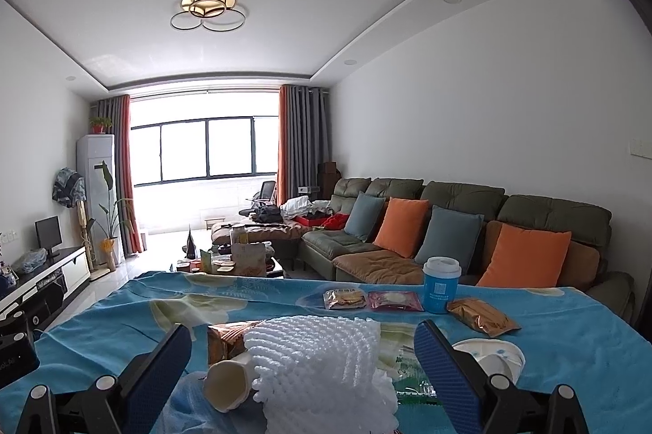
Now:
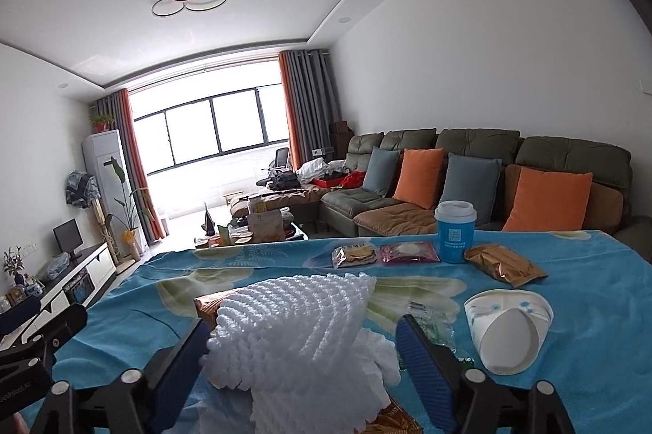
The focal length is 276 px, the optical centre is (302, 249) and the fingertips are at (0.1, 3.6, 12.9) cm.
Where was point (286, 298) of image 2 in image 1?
[316, 336]
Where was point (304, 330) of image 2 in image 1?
[339, 364]
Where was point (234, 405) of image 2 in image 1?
[238, 428]
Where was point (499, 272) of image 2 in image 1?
[477, 324]
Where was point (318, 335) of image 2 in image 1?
[351, 368]
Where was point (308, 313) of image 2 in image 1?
[339, 349]
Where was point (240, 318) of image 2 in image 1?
[290, 351]
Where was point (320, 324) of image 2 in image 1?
[350, 359]
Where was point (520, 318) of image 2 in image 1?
[498, 363]
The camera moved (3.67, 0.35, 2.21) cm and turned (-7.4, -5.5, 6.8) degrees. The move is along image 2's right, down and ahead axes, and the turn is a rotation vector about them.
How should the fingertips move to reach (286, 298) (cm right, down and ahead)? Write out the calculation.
Match in image 1: (316, 336)
Lens distortion: small
Corrected for the turn = (316, 336) rotated by (7.4, 5.5, -6.8) degrees = (350, 295)
Disparity in x = 350 - 286 = 64 px
Pixels from centre = 350 - 302 = 48 px
Depth = (focal length · move right - pixels from centre · move ahead) / disparity = (276 · 3.67 - 48 · 2.21) / 64 = (1012.92 - 106.08) / 64 = 906.84 / 64 = 14.2 cm
Right of the camera = (x - centre x) · depth / focal length = (286 - 302) · 14.2 / 276 = -0.8 cm
Down from the camera = (y - centre y) · depth / focal length = (298 - 249) · 14.2 / 276 = 2.5 cm
Offset = (right, down, depth) - fingertips = (-0.8, 2.5, 14.2) - (0.1, 3.6, 12.9) = (-0.9, -1.1, 1.3) cm
Between the fingers? maybe
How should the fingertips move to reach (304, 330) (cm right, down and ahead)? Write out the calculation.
Match in image 1: (339, 364)
Lens distortion: small
Corrected for the turn = (339, 364) rotated by (7.4, 5.5, -6.8) degrees = (375, 319)
Disparity in x = 375 - 304 = 71 px
Pixels from centre = 375 - 302 = 73 px
Depth = (focal length · move right - pixels from centre · move ahead) / disparity = (276 · 3.67 - 73 · 2.21) / 71 = (1012.92 - 161.33) / 71 = 851.59 / 71 = 12.0 cm
Right of the camera ≈ 0.1 cm
Down from the camera ≈ 3.7 cm
Offset = (right, down, depth) - fingertips = (0.1, 3.7, 12.0) - (0.1, 3.6, 12.9) = (0.0, 0.1, -0.9) cm
Between the fingers? yes
